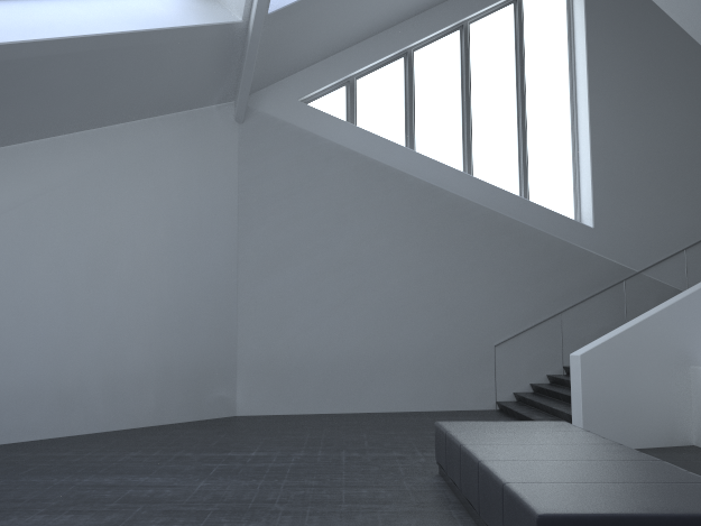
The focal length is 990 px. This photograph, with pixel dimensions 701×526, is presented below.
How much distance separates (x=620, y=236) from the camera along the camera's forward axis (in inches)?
840

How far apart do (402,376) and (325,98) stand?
583 centimetres

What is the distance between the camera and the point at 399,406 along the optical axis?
64.5ft

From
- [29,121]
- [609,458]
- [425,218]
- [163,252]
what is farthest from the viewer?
[425,218]

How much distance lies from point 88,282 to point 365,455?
552cm

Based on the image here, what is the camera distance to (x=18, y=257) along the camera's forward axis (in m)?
14.4

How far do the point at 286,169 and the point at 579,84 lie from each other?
6985 millimetres

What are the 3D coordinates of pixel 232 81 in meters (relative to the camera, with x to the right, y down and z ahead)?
(-2.21, -3.41, 18.42)

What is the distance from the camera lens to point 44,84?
46.5 feet

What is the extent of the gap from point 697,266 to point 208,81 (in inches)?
446

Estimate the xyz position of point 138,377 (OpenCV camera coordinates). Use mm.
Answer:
(-3517, 1892, 16524)

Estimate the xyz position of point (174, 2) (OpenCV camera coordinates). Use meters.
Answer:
(-2.96, -4.37, 16.39)

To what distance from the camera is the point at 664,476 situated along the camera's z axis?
727 cm

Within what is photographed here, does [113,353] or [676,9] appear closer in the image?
[676,9]

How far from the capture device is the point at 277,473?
11314 millimetres

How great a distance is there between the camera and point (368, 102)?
809 inches

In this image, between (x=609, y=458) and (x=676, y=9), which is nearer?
(x=609, y=458)

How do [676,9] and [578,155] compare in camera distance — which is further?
[578,155]

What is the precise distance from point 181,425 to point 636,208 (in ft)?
35.5

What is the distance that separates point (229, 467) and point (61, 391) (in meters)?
4.39

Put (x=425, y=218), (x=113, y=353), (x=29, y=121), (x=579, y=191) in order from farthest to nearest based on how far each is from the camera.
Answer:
(x=579, y=191), (x=425, y=218), (x=113, y=353), (x=29, y=121)

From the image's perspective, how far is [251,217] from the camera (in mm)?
19073

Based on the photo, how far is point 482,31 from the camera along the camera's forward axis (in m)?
21.4
